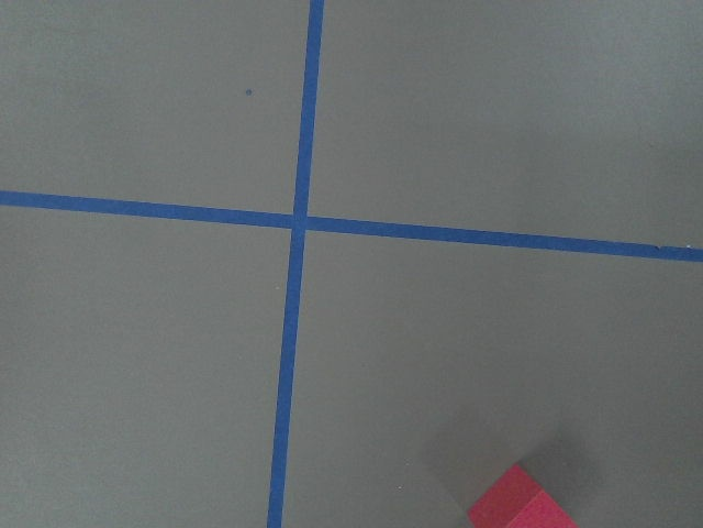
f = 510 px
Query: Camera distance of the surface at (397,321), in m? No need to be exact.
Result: Approximately 0.37 m.
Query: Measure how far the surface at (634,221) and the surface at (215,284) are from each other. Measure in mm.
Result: The distance is about 310 mm.
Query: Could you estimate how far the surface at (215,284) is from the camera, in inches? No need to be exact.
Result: Estimated at 14 in.
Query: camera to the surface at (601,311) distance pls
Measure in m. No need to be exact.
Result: Roughly 0.38 m from the viewpoint.
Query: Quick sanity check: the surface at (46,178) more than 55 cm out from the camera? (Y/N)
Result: N.
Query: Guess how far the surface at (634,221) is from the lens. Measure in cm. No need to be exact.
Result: 38 cm, roughly.
